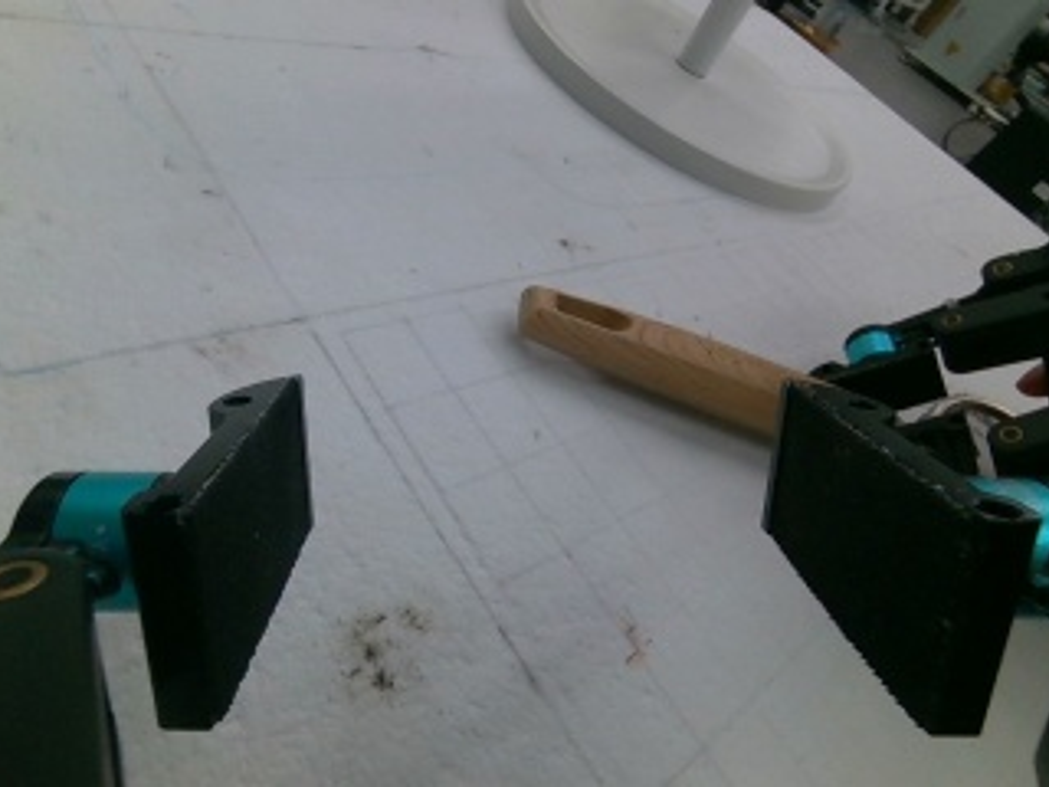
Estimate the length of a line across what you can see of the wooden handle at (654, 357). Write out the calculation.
Physical size ≈ 1.9 cm
Edge pixels: (644, 385), (668, 324)
Size in the image = √((668 − 644)² + (385 − 324)²) = 66 px
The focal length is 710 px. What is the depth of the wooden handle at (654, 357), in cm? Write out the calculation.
Distance from the camera = focal length × physical size / size in the image = 710 × 1.9 / 66 = 20.4 cm
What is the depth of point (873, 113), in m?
0.55
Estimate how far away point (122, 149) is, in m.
0.18
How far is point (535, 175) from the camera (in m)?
0.27
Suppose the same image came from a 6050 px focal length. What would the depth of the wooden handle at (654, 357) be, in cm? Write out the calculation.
Distance from the camera = focal length × physical size / size in the image = 6050 × 1.9 / 66 = 174.2 cm
